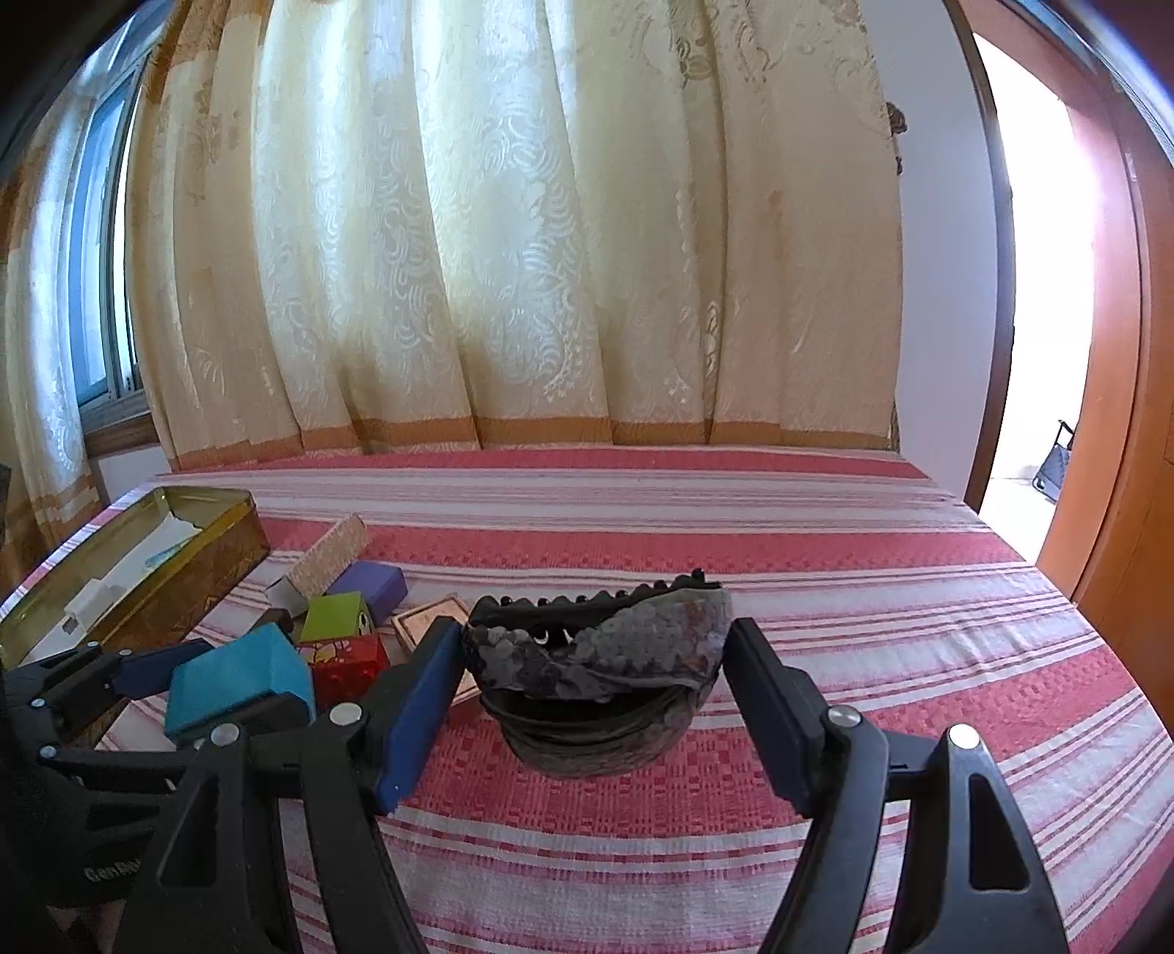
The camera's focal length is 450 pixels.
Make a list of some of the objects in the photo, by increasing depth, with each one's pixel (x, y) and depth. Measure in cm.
1. red box: [343, 669]; 17.1 cm
2. green box: [345, 615]; 20.2 cm
3. beige box: [310, 577]; 22.9 cm
4. purple box: [383, 587]; 24.6 cm

